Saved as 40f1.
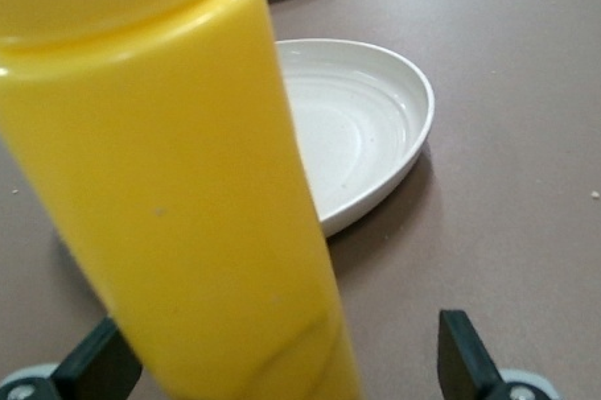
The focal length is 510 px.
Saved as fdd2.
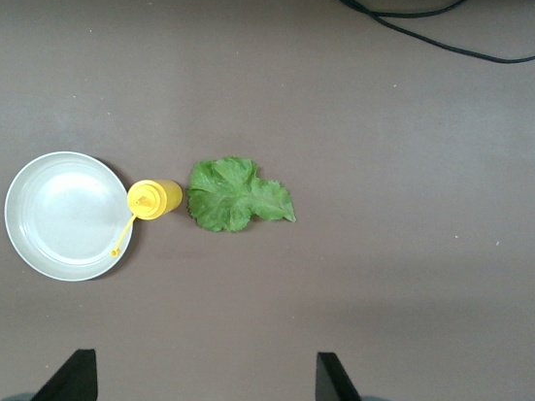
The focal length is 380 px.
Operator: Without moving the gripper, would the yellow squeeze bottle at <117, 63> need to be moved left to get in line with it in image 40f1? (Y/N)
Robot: N.
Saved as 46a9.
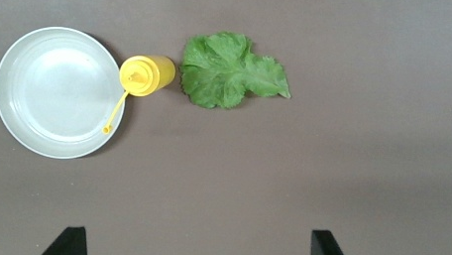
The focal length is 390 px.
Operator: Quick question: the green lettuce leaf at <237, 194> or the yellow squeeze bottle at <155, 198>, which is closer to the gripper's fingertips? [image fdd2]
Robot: The yellow squeeze bottle.
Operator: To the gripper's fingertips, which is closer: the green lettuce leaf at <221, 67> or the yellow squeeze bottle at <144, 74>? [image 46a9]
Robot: The yellow squeeze bottle.
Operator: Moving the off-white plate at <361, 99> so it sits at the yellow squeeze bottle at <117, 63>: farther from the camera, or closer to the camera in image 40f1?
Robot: Closer.
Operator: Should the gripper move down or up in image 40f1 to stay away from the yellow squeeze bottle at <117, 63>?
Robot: Down.
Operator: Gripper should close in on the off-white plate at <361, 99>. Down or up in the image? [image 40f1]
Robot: Up.
